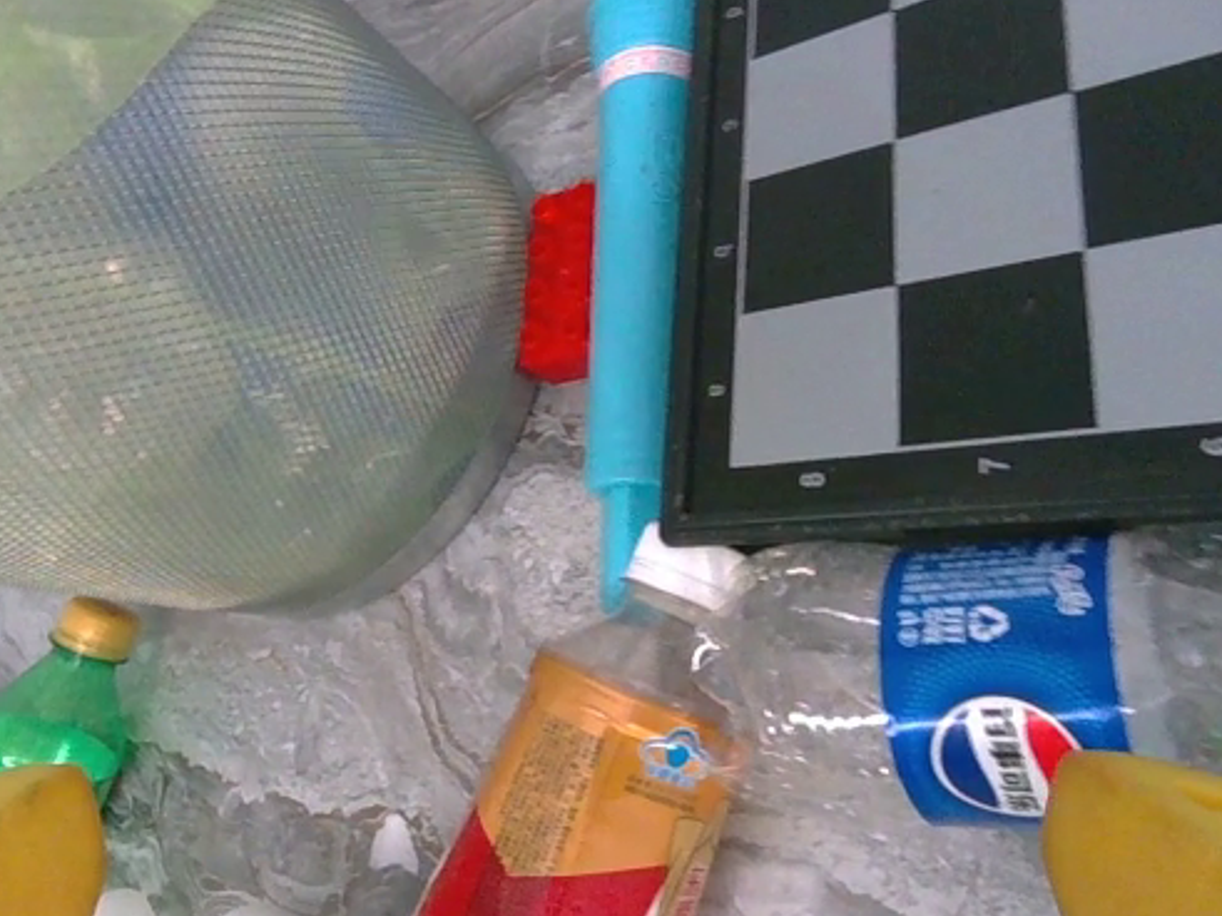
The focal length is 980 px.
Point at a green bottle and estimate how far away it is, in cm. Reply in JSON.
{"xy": [53, 718], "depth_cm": 38.3}
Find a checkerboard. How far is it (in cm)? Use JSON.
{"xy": [1021, 252], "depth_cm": 21.1}
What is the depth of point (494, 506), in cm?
33.5
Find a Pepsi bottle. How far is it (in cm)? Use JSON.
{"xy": [939, 673], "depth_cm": 17.9}
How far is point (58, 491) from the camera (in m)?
0.242
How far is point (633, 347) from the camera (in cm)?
27.9
